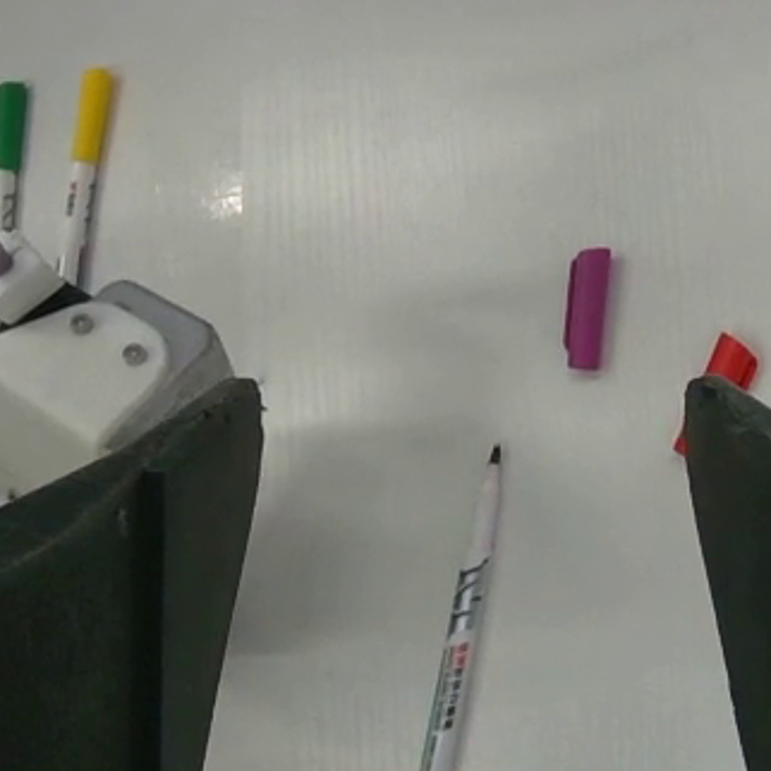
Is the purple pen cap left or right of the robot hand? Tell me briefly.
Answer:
Should be right.
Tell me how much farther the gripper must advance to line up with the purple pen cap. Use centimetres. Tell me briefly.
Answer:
12.8 cm.
